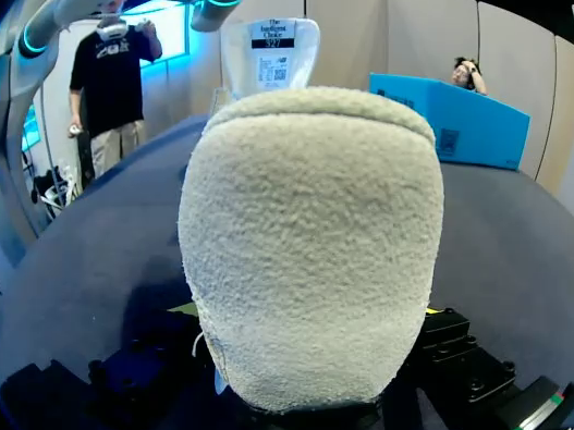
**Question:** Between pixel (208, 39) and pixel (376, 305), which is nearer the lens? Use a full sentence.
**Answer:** When pixel (376, 305) and pixel (208, 39) are compared by distance to the camera, the closer is pixel (376, 305).

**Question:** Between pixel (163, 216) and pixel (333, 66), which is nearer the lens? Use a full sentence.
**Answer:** When pixel (333, 66) and pixel (163, 216) are compared by distance to the camera, the closer is pixel (163, 216).

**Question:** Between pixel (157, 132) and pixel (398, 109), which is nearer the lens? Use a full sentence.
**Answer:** When pixel (398, 109) and pixel (157, 132) are compared by distance to the camera, the closer is pixel (398, 109).

